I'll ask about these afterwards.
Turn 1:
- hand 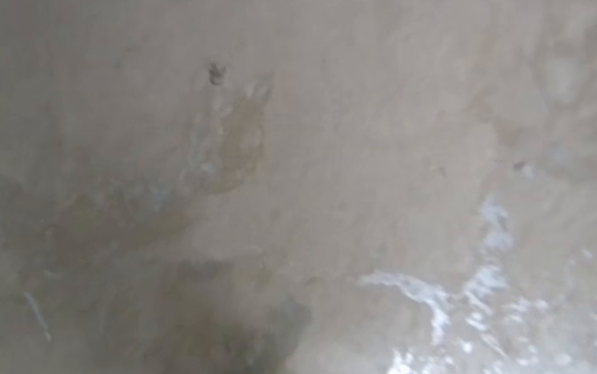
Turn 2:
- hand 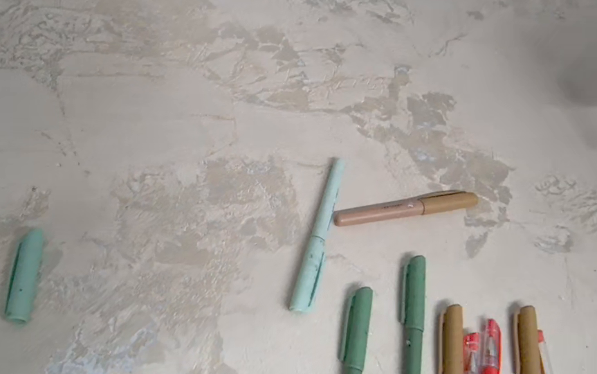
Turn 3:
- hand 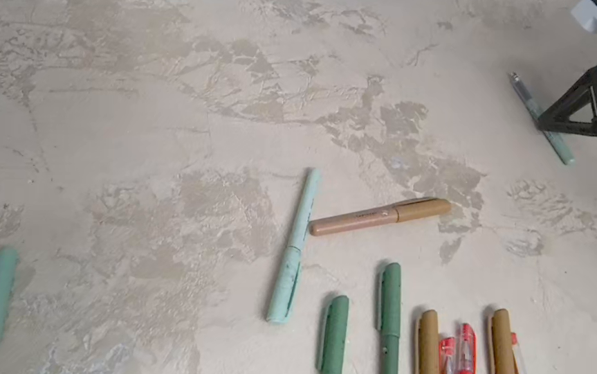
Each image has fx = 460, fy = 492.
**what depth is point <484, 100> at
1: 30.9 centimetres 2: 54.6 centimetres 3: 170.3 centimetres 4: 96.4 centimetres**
2

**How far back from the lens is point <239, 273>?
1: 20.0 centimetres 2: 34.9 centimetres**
2

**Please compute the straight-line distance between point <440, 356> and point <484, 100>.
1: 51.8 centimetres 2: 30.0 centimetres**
2

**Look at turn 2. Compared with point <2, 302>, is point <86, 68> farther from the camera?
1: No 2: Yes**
2

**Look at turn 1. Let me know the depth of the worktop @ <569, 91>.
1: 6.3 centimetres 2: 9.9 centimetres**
2

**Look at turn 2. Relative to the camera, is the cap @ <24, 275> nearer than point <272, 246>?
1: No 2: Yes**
2

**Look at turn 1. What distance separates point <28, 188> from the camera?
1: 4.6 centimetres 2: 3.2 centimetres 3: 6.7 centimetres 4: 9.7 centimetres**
4

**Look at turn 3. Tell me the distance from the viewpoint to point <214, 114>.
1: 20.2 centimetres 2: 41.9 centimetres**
2

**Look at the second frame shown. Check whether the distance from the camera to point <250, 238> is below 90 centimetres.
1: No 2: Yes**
2

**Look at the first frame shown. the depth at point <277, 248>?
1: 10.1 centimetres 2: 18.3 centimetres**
1

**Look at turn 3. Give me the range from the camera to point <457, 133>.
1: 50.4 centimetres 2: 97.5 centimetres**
1

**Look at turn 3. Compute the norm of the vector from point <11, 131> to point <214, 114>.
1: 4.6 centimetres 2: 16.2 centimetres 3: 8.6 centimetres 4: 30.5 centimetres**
2

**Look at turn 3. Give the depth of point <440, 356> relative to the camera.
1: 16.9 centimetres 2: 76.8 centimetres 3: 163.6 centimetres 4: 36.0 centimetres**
4

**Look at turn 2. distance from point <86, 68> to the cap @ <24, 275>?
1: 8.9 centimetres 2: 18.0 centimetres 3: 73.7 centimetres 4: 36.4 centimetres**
2

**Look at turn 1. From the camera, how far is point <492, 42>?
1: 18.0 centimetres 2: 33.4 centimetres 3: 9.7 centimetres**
3

